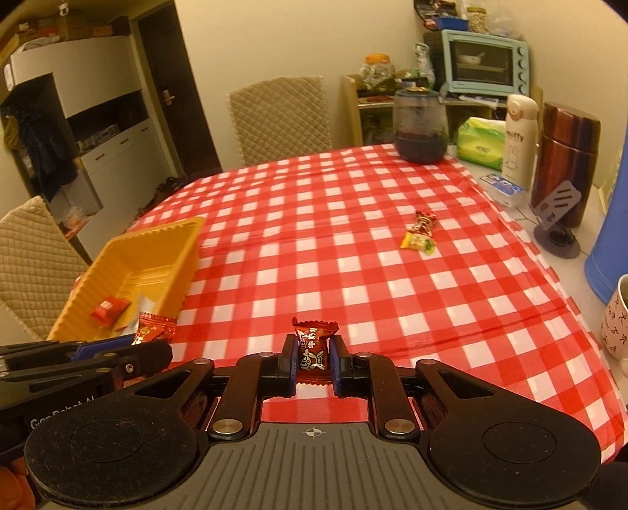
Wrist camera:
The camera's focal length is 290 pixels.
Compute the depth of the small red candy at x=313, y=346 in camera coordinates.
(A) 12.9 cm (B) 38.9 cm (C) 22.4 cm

A

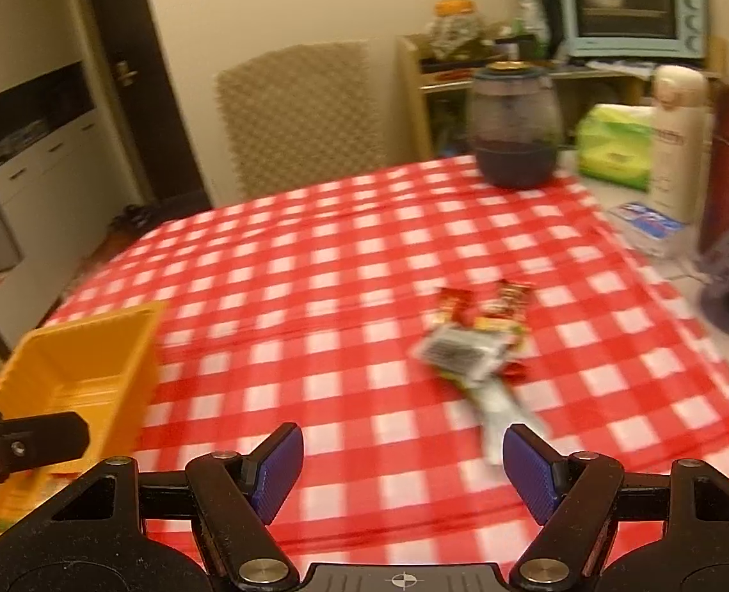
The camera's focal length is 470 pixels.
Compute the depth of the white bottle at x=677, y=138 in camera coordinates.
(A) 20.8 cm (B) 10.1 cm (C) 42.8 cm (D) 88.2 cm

C

